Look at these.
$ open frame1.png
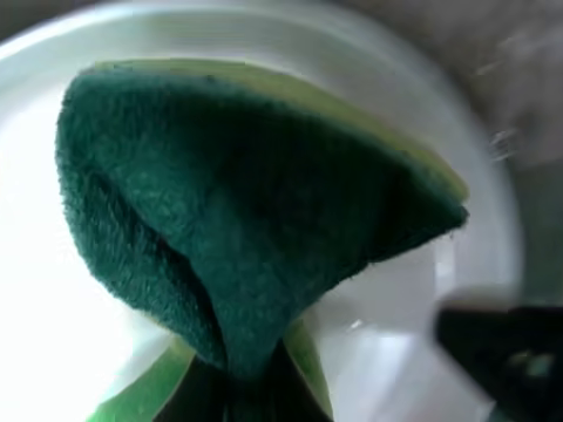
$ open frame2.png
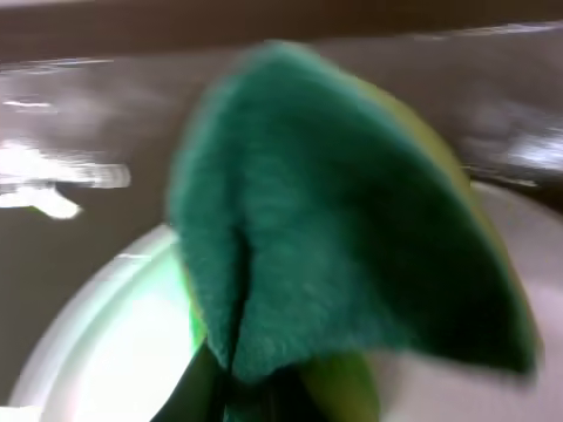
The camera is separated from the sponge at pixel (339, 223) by 0.107m.
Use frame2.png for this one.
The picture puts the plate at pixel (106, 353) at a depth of 0.104m.
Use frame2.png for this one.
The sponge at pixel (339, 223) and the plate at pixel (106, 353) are 0.076m apart.
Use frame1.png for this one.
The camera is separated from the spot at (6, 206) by 0.092m.
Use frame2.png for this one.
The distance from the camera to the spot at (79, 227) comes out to 0.102m.
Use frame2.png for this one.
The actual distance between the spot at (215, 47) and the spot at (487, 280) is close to 0.102m.
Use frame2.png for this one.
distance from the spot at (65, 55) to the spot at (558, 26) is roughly 0.137m
